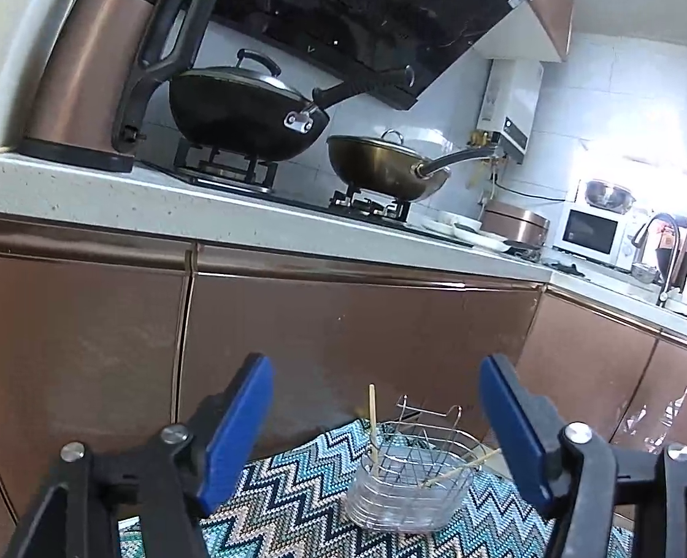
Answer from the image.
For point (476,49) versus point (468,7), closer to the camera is point (468,7).
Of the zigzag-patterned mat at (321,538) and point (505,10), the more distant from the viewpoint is point (505,10).
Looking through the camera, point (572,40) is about 148 centimetres away.
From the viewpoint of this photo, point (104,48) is 26 centimetres away.
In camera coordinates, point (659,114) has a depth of 119 centimetres.
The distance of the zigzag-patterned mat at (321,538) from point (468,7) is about 120 centimetres.
